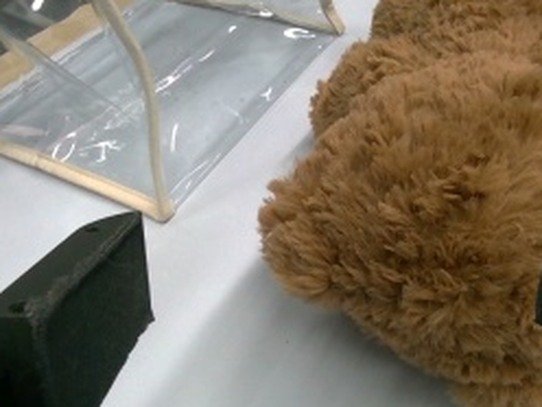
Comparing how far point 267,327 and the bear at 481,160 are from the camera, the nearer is the bear at 481,160.
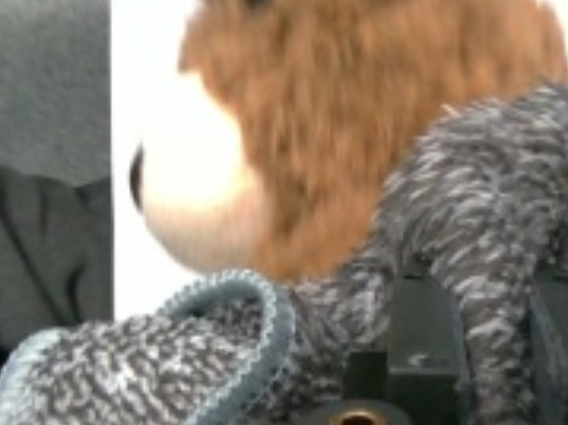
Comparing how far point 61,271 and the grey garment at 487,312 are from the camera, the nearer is the grey garment at 487,312.
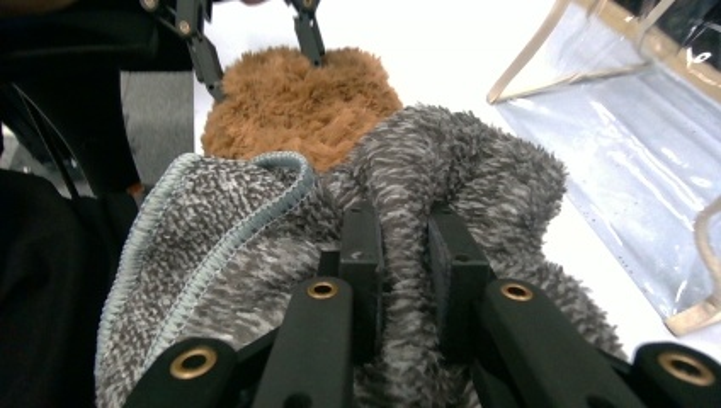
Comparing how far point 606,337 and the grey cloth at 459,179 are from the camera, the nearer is point 606,337.
